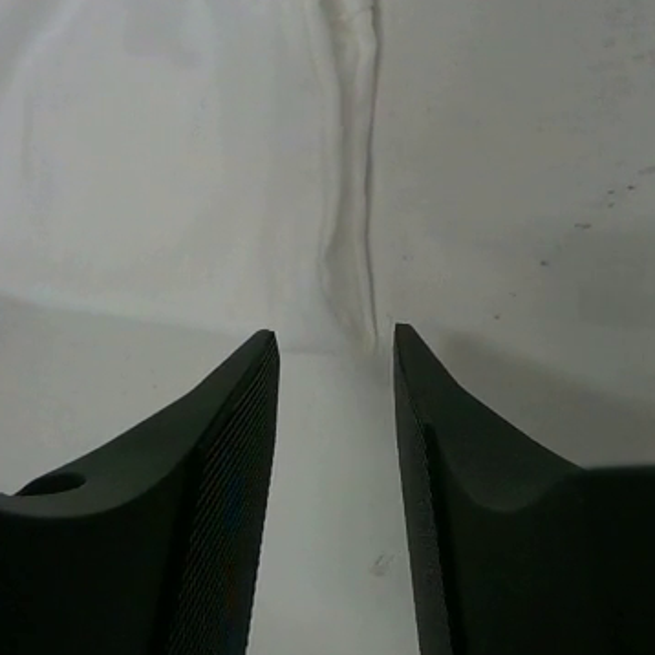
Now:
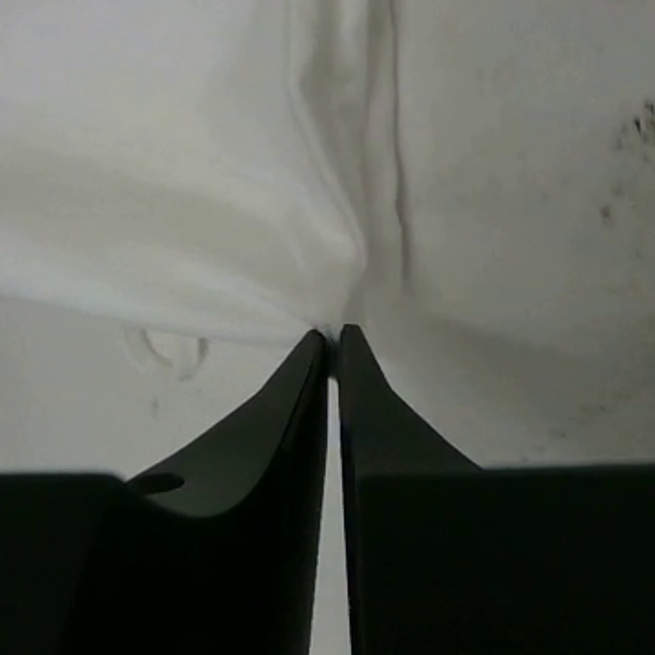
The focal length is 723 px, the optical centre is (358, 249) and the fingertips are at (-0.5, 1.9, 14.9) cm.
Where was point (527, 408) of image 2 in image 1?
[548, 207]
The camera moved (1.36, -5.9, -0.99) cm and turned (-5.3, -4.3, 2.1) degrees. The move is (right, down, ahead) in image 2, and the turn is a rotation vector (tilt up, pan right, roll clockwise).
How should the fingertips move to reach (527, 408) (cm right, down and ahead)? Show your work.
Match in image 1: (548, 207)
Lens distortion: small
With the camera's turn undone = (548, 207) rotated by (5.3, 4.3, -2.1) degrees = (607, 129)
Shift in y = 129 − 408 = -279 px
Pixels from centre = 129 − 249 = -120 px
Depth = (focal length × move down − pixels from centre × move ahead) / shift = (723 × (-5.9) − (-120) × (-0.99)) / (-279) = (-4265.7 − 118.8) / (-279) = -4384.5 / (-279) = 15.7 cm
Right of the camera = (x − centre x) × depth / focal length = (527 − 358) × 15.7 / 723 = 3.7 cm
Down from the camera = (y − centre y) × depth / focal length = (408 − 249) × 15.7 / 723 = 3.5 cm
Offset = (right, down, depth) − fingertips = (3.7, 3.5, 15.7) − (-0.5, 1.9, 14.9) = (4.2, 1.6, 0.8) cm
Between the fingers? maybe
